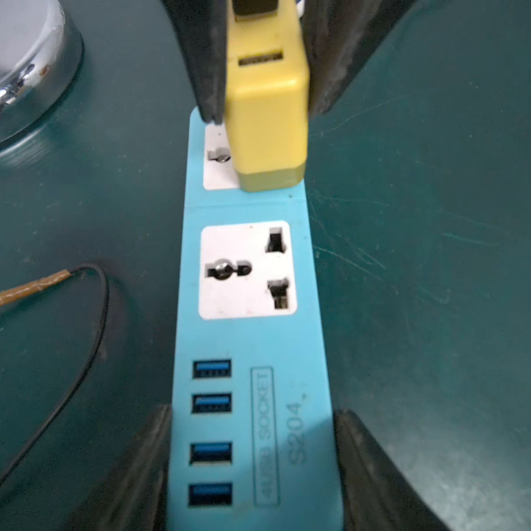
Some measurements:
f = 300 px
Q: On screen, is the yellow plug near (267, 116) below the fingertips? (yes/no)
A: no
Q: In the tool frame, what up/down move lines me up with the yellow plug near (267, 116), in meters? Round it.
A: 0.08 meters up
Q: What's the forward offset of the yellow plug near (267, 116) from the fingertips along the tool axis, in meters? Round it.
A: 0.03 meters
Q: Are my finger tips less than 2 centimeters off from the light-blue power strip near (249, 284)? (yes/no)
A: no
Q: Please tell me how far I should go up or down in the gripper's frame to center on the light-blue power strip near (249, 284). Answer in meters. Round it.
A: 0.04 meters up
